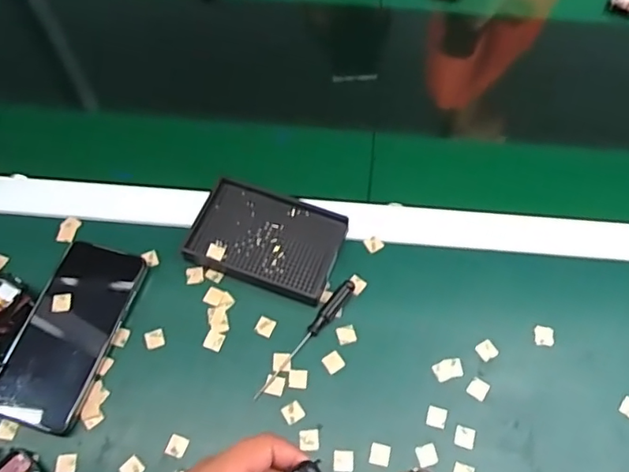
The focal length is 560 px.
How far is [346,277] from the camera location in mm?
523

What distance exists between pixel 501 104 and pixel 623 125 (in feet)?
1.12

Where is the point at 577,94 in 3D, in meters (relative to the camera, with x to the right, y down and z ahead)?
(0.729, -0.393, 1.523)

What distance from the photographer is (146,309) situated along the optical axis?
0.52m

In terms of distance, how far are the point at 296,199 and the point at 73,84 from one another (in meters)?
0.71

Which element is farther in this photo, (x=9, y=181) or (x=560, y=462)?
(x=9, y=181)

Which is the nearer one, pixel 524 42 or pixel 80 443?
pixel 80 443

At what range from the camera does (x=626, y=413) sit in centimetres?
46.5

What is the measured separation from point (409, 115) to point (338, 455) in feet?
4.42

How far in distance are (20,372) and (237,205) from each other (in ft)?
0.77

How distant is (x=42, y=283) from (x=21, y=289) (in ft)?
0.06

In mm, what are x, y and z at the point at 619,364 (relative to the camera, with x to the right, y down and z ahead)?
(269, 113, 483)

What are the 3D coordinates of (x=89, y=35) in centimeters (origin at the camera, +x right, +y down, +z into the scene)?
(-40.6, -36.3, 101.7)

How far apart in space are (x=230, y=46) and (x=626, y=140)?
1.21 m

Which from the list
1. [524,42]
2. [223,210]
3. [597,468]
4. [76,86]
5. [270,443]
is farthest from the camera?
[524,42]

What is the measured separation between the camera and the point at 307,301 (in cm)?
50.8

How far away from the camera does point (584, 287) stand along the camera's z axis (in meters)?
0.52

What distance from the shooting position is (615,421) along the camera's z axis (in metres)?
0.46

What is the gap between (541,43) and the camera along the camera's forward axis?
4.739 ft

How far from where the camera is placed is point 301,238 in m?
0.53

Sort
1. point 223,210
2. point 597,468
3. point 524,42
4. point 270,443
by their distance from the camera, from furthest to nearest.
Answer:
point 524,42
point 223,210
point 597,468
point 270,443

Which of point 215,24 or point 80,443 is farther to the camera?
point 215,24

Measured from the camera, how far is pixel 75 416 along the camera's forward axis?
18.32 inches
